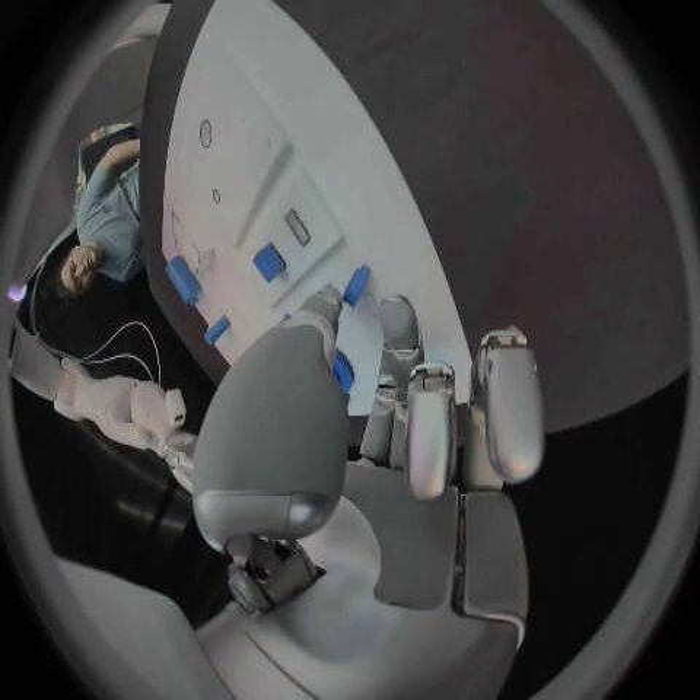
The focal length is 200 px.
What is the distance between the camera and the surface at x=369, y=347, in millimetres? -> 190
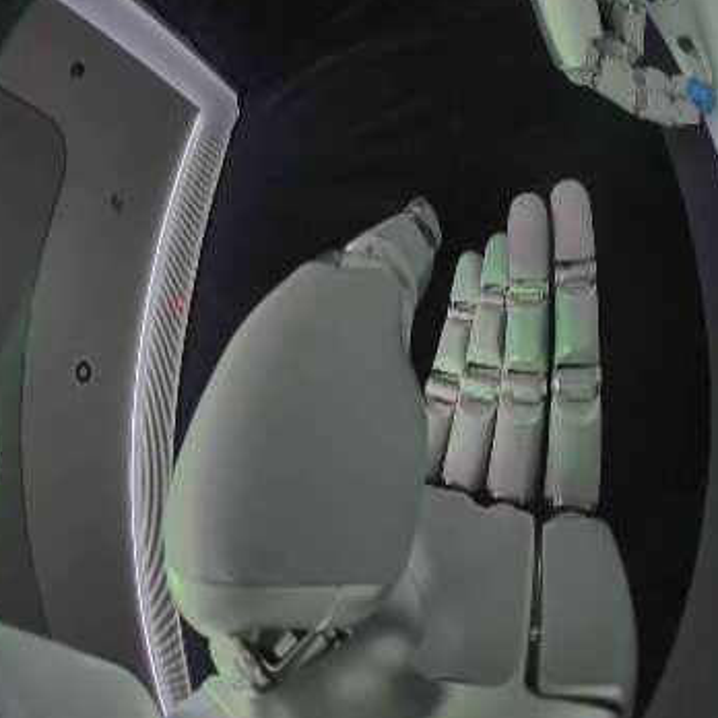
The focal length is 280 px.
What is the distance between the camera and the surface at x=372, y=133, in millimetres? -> 768
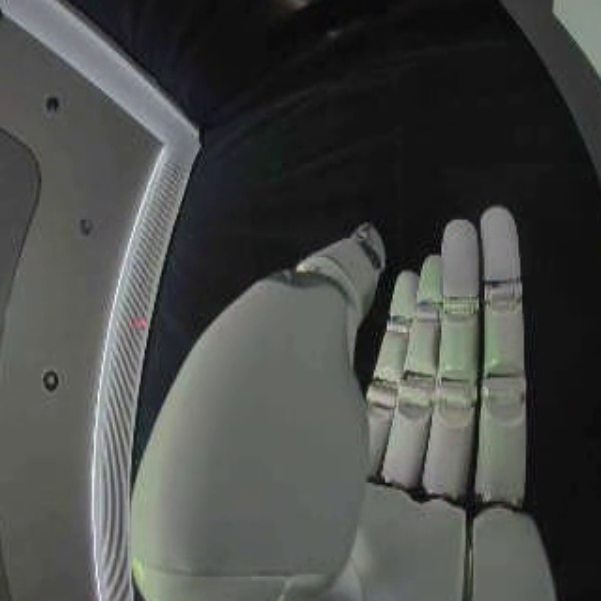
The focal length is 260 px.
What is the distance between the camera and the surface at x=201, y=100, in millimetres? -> 1496
